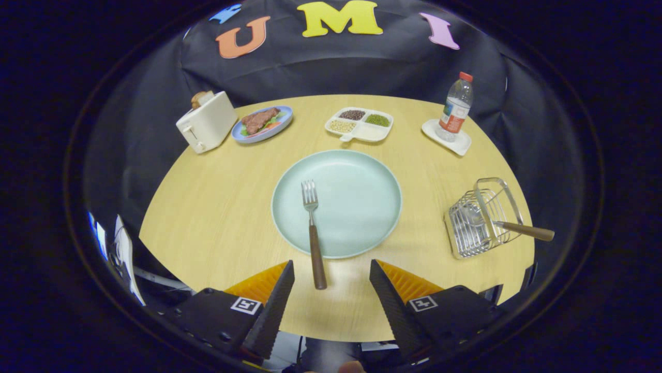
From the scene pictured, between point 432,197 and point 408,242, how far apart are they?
0.349 feet

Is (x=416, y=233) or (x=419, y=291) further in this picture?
(x=416, y=233)

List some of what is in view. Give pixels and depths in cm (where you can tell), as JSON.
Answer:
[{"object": "white coaster", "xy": [447, 139], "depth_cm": 34.1}, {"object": "fork", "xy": [312, 233], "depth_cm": 20.2}, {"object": "round wooden table", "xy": [207, 223], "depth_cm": 25.2}, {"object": "toaster", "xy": [207, 122], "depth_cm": 32.5}, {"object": "pale green plate", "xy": [362, 206], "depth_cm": 25.5}, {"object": "spoon", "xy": [509, 225]}]

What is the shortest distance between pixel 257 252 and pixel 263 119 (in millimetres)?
418

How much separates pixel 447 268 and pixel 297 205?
26.3 centimetres

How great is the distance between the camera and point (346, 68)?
542 millimetres

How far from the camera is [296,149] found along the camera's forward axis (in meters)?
0.365

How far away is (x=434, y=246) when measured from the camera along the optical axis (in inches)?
8.04

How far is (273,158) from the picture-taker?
35.4 cm

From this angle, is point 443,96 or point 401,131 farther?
point 443,96

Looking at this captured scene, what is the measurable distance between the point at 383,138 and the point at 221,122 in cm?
49.0

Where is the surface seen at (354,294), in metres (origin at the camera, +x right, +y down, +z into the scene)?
(0.023, 0.154, 0.173)

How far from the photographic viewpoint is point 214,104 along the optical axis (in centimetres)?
33.9

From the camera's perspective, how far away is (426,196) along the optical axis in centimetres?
26.3

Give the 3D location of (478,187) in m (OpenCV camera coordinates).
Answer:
(0.173, -0.004, 0.147)

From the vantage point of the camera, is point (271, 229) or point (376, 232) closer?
point (376, 232)

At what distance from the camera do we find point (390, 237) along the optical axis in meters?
0.224

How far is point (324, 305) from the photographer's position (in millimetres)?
164
